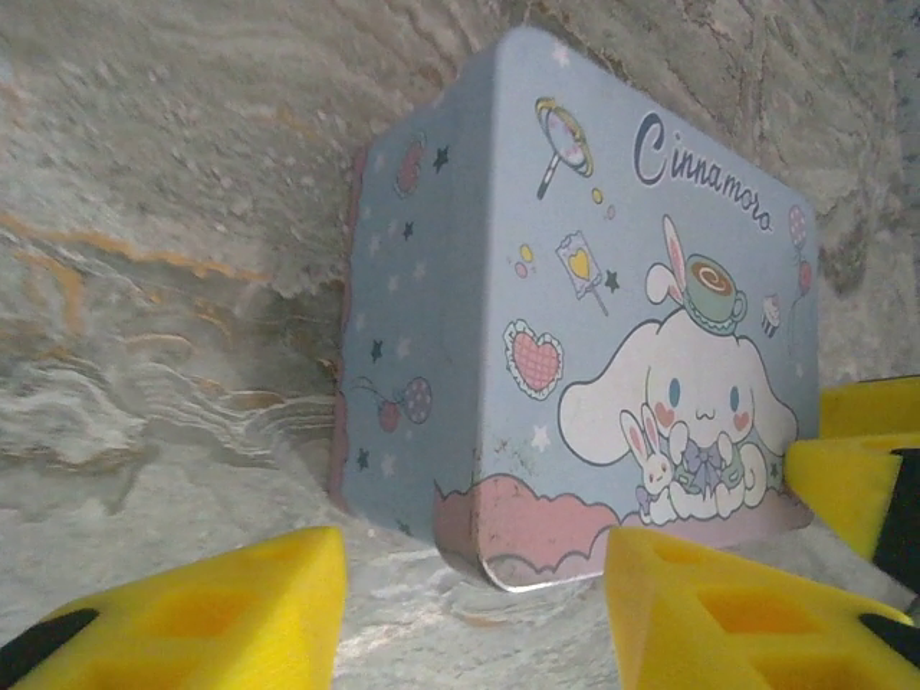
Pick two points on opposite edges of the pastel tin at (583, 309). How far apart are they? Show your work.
Actual size ≈ 12.7 cm
Edge pixels: (565, 579), (600, 67)
Size in the image = √((600 − 565)² + (579 − 67)²) = 513 px
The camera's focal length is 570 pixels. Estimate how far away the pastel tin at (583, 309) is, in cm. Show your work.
Depth = focal length × actual size / size in the image = 570 × 12.7 / 513 = 14.1 cm
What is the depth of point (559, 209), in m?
0.13
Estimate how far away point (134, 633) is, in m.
0.06
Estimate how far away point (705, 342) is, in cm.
17.1
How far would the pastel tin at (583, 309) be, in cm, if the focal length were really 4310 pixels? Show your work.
Depth = focal length × actual size / size in the image = 4310 × 12.7 / 513 = 106.7 cm
